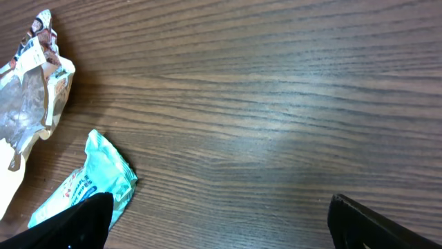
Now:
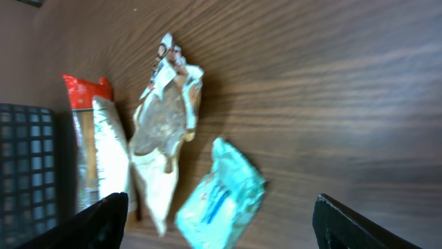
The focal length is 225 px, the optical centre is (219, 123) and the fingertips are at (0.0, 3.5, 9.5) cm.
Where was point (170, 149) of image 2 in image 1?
[22, 143]
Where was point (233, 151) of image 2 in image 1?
[109, 146]
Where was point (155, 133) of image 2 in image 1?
[6, 120]
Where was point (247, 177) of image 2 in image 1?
[119, 173]
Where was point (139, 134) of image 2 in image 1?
out of view
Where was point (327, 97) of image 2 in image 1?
[203, 103]
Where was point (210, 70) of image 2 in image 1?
[96, 57]
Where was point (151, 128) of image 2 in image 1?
[2, 114]
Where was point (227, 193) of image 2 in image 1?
[93, 189]
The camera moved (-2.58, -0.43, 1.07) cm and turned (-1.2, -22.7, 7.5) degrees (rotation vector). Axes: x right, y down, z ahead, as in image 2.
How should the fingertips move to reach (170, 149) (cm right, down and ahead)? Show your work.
Same point in image 1: (22, 143)
Lens distortion: too large to triangulate
Estimated depth: about 25.4 cm
Right of the camera = (x - centre x) * depth / focal length = (170 - 219) * 25.4 / 225 = -5.5 cm
Down from the camera = (y - centre y) * depth / focal length = (149 - 123) * 25.4 / 225 = 2.9 cm
From the fingertips = (right, down, depth) - fingertips = (-5.5, 2.9, 25.4) - (0.0, 3.5, 9.5) = (-5.5, -0.6, 15.9) cm
Between the fingers? no
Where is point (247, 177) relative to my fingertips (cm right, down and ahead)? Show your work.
Same point in image 1: (119, 173)
Lens distortion: small
With the camera's turn undone = (119, 173) rotated by (1.2, 22.7, -7.5) degrees = (220, 170)
Disparity in x = 220 - 247 = -27 px
Pixels from centre = 220 - 219 = 1 px
Depth = (focal length * move right - pixels from centre * move ahead) / disparity = (225 * (-2.58) - 1 * 1.07) / (-27) = (-580.5 - 1.07) / (-27) = -581.57 / (-27) = 21.5 cm
Right of the camera = (x - centre x) * depth / focal length = (247 - 219) * 21.5 / 225 = 2.7 cm
Down from the camera = (y - centre y) * depth / focal length = (177 - 123) * 21.5 / 225 = 5.2 cm
From the fingertips = (right, down, depth) - fingertips = (2.7, 5.2, 21.5) - (0.0, 3.5, 9.5) = (2.7, 1.7, 12.0) cm
Between the fingers? no
